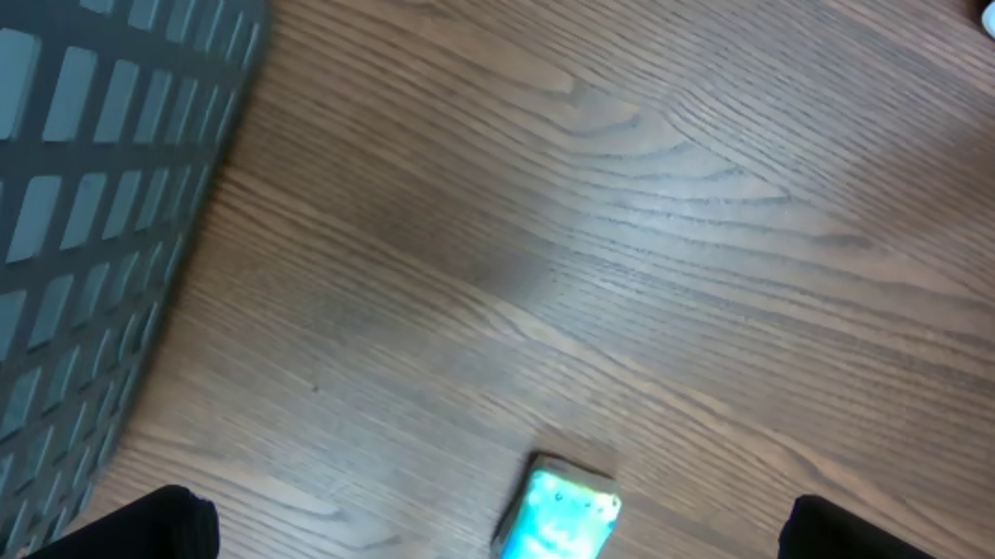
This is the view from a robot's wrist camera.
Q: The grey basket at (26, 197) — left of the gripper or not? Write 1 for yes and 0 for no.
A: 1
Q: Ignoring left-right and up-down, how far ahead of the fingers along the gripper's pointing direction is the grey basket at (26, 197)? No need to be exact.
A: It's 9 cm.
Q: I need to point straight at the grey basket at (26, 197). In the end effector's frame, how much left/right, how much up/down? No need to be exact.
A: Go 13 cm left and 3 cm up.
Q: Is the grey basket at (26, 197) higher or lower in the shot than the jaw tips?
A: The grey basket at (26, 197) is higher in the shot.
